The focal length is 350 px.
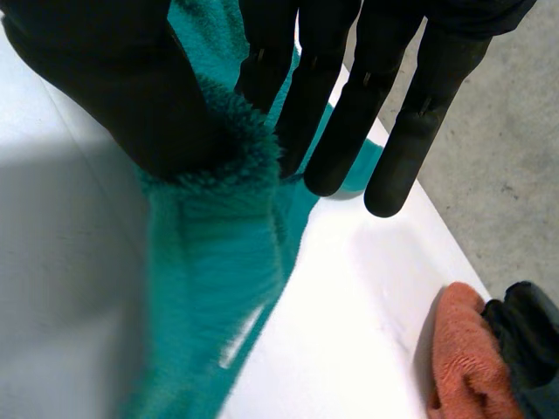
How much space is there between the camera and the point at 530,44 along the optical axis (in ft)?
1.547

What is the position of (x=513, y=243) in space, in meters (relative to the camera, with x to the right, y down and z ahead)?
(0.377, 0.058, 0.542)

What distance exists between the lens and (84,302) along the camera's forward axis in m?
0.114

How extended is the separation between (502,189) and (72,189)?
589mm

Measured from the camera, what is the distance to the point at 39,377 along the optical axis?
9.8cm

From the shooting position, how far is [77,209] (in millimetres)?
125

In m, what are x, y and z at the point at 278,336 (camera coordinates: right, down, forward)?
(0.001, 0.065, 0.171)

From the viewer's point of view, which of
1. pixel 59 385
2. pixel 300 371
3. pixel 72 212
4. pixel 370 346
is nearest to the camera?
pixel 59 385

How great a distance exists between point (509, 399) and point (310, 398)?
0.408 feet

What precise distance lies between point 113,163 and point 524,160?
571 mm

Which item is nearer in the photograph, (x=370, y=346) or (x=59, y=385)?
(x=59, y=385)

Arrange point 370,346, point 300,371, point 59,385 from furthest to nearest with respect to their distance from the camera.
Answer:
point 370,346
point 300,371
point 59,385

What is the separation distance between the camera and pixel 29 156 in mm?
121

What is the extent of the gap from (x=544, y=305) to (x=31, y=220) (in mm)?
336

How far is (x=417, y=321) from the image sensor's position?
0.961 feet

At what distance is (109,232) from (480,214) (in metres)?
0.582

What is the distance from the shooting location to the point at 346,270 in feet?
0.824

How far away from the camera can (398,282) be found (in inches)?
12.14

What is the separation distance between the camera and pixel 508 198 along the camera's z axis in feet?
1.738

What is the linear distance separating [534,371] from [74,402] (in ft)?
0.868

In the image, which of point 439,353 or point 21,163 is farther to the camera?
point 439,353

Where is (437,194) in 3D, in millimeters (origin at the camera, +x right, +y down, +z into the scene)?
(276, -21, 588)

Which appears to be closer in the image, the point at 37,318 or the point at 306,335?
the point at 37,318
